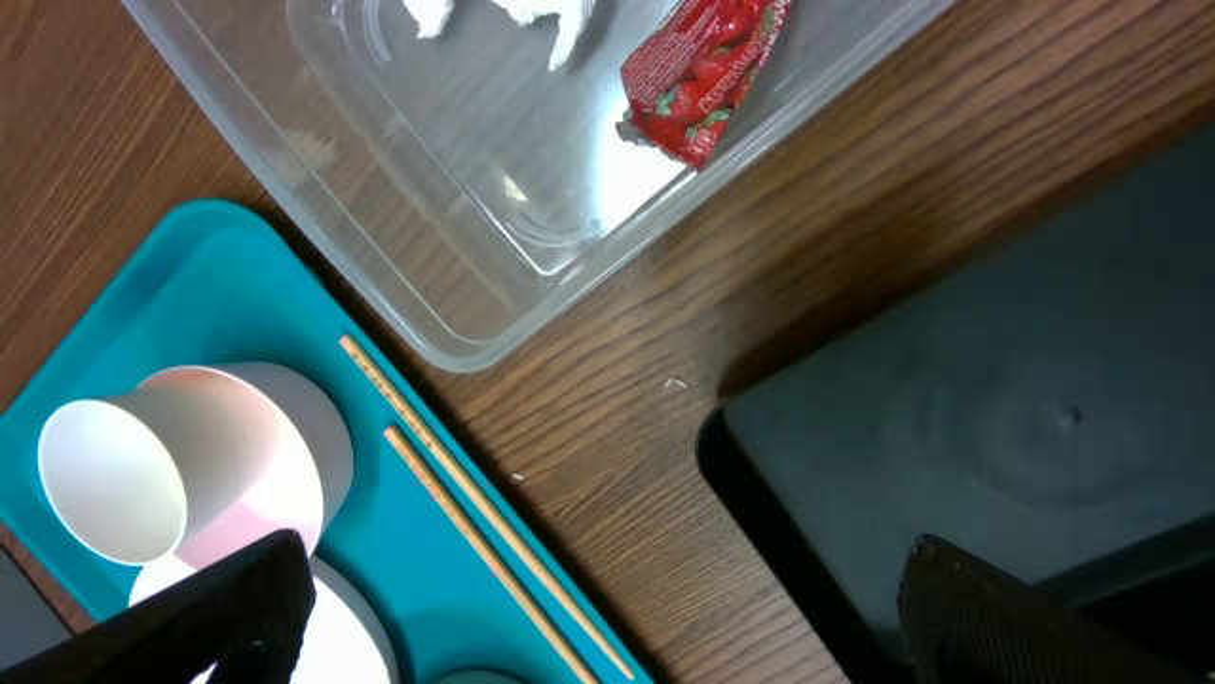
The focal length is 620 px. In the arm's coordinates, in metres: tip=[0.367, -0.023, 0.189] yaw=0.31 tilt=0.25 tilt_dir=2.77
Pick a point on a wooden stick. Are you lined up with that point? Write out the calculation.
Wooden stick: pixel (458, 474)
Going straight down, the gripper lands at: (689, 302)
Offset right in the picture ≈ -0.116 m
Offset up in the picture ≈ -0.096 m
Picture right, in the arm's axes = (cos(yaw), sin(yaw)) = (cos(0.31), sin(0.31)) = (0.952, 0.305)
Picture up, in the arm's axes = (-sin(yaw), cos(yaw)) = (-0.305, 0.952)
Move = offset right * picture right + offset up * picture up = -0.116 * (0.952, 0.305) + (-0.096) * (-0.305, 0.952) = (-0.081, -0.127) m
Target = tip + move = (0.367, -0.023) + (-0.081, -0.127) = (0.286, -0.150) m
Distance to move = sqrt((-0.081)^2 + (-0.127)^2) = 0.151 m
Lined up (within 0.02 m)? 0.151 >= 0.02, so no
